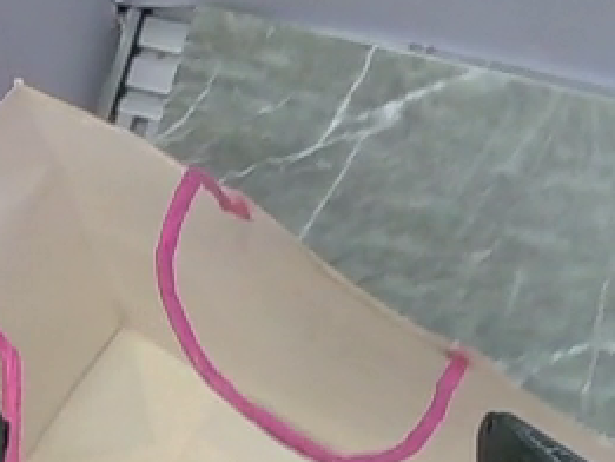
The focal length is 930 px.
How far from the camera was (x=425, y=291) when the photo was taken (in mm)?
539

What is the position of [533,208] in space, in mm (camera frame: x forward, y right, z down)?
(563, 135, -12)

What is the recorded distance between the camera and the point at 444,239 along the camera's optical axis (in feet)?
1.808

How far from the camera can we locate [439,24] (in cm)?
56.7

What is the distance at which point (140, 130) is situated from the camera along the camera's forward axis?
57.0 centimetres

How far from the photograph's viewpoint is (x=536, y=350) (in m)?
0.533

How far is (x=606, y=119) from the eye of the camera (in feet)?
1.932

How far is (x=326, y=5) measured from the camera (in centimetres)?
56.8

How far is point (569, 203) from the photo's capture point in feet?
1.859

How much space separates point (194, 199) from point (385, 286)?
27.1 centimetres

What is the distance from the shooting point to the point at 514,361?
0.529 meters

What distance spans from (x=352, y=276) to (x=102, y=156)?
253 millimetres

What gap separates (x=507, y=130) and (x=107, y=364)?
0.280 m

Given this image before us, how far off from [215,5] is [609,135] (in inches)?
10.14

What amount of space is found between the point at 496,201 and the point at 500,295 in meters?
0.059

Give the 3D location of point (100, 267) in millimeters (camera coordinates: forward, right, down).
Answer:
(433, -98, 18)

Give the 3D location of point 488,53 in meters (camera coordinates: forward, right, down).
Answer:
(0.587, 0.112, -0.109)
